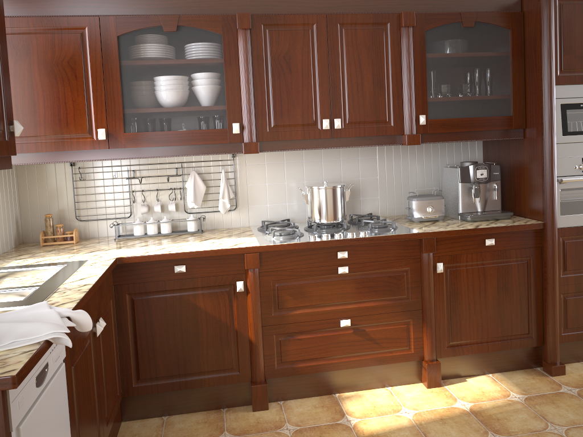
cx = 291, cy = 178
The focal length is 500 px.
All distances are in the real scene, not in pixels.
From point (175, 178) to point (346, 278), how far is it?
1147mm

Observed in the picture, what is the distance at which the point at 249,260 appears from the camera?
94.7 inches

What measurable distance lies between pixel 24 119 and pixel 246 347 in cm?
151

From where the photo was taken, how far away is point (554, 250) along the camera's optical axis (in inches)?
103

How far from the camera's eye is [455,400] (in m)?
2.46

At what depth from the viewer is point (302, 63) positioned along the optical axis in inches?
100

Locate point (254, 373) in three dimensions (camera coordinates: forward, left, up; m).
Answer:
(2.46, 0.18, -0.96)

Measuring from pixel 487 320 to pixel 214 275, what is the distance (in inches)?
57.3

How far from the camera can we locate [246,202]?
3.01 m

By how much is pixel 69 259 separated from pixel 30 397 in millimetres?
1128

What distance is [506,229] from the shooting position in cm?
261

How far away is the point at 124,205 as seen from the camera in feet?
9.50

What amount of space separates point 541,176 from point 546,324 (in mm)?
784

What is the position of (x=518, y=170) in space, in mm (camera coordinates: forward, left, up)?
(2860, -1293, 41)

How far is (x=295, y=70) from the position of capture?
2.55 metres

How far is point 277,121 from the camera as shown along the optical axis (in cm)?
254

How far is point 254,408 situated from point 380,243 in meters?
1.01

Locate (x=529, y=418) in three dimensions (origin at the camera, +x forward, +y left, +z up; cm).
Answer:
(227, -107, -108)

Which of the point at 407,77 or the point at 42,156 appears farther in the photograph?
the point at 407,77

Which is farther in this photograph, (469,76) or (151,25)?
(469,76)
